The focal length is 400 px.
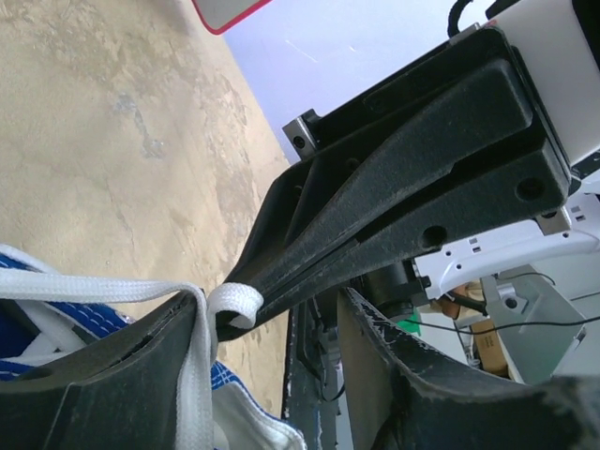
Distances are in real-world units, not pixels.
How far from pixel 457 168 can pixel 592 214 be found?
368 millimetres

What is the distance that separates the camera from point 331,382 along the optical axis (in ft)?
1.627

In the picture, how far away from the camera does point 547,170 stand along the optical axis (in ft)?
0.407

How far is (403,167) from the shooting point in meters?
0.131

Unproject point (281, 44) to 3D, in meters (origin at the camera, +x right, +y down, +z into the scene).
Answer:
(-0.028, -0.274, 0.612)

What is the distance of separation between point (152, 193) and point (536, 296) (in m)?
0.816

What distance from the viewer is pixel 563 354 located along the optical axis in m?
0.735

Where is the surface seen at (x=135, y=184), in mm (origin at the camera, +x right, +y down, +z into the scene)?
(-116, -29, 281)

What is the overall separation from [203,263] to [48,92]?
0.164 metres

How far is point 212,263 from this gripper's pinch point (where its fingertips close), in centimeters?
20.7

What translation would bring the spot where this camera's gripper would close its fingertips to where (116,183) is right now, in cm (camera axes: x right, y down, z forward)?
(-11.0, -5.4, 11.5)

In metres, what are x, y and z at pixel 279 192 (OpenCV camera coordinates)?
(-0.009, -0.014, 0.173)

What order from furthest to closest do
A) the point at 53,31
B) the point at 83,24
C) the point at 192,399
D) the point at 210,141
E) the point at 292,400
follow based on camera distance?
the point at 210,141 > the point at 292,400 > the point at 83,24 > the point at 53,31 > the point at 192,399

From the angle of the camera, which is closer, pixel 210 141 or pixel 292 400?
pixel 292 400

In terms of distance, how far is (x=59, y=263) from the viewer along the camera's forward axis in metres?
0.200

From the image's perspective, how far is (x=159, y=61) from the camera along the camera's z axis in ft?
1.246

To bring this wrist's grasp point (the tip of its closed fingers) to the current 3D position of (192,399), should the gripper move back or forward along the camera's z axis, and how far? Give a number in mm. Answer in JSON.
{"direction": "back", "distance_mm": 34}

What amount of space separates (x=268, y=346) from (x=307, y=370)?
0.086 meters

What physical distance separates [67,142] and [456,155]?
21.6cm

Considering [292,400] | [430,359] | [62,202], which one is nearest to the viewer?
[430,359]

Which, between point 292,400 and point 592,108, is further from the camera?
point 292,400

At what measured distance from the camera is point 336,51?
2.029ft

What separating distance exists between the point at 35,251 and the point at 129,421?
0.156 meters

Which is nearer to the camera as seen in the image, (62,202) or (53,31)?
(62,202)

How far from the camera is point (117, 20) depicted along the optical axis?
332 millimetres

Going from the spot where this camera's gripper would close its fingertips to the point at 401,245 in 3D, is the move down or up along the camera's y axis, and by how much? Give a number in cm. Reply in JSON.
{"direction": "up", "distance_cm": 2.0}

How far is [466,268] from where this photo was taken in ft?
1.461
